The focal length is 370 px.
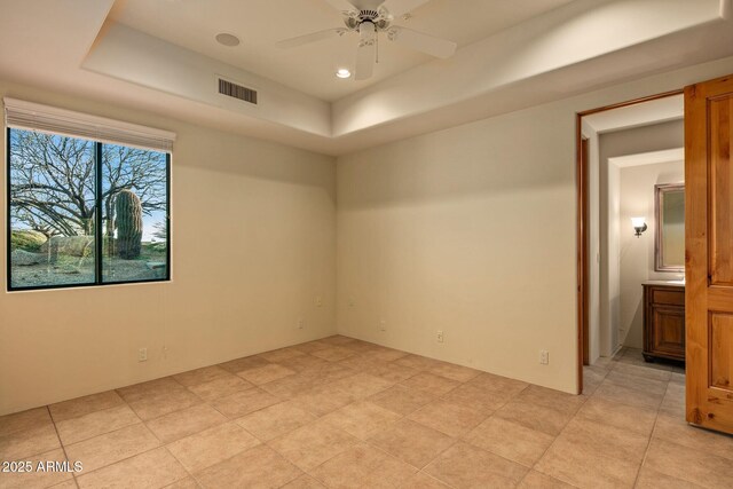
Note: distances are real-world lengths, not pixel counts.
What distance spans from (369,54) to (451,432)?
2706 mm

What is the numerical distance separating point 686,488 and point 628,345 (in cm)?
333

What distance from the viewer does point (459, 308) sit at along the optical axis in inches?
161

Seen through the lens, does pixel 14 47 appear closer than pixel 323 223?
Yes

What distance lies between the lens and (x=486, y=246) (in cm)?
388

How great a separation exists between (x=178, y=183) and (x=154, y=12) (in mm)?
1608

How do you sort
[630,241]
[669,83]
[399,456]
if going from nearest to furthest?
[399,456] → [669,83] → [630,241]

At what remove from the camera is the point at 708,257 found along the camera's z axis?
2.64 meters

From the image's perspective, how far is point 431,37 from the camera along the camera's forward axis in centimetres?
238

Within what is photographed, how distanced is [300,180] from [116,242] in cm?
228

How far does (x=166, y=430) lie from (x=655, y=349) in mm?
4925

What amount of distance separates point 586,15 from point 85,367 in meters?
4.90

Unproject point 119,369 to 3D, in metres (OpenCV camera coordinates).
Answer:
(-2.32, 1.17, 3.48)

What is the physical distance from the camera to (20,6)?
6.66 feet

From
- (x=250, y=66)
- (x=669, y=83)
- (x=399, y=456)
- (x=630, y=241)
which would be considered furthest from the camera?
(x=630, y=241)

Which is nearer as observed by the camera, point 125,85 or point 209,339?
point 125,85

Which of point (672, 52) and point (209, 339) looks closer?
point (672, 52)

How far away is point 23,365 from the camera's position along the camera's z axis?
9.84 ft

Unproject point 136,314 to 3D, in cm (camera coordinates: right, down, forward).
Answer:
(-223, 68, 360)

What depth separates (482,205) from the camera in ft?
12.8

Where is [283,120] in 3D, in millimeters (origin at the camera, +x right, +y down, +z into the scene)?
(-900, -1341, 4020)

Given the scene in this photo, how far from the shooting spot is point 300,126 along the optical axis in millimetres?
4191

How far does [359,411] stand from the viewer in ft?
9.81
